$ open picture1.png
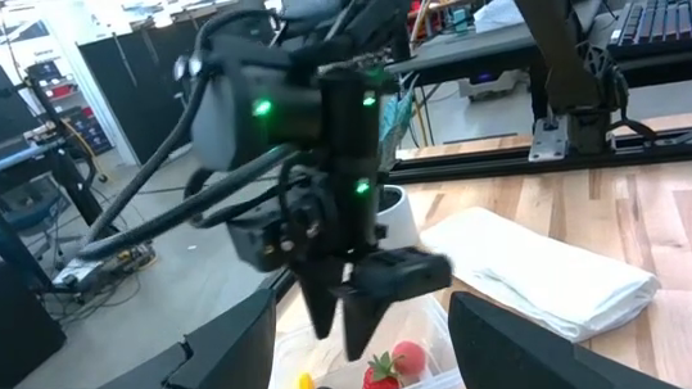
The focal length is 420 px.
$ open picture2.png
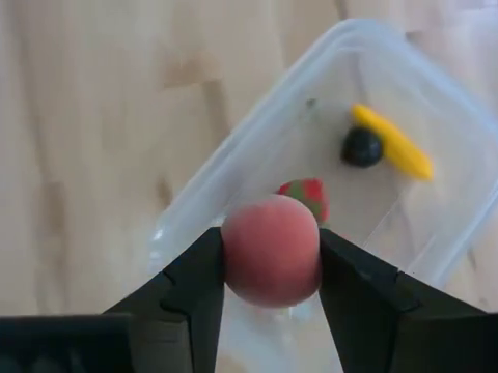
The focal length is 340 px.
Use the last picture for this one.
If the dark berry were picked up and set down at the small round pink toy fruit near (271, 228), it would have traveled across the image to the left.
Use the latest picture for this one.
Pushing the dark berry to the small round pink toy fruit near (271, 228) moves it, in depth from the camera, closer
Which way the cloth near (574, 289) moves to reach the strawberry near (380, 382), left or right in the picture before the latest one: left.
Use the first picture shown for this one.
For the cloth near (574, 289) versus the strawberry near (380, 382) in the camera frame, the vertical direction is up.
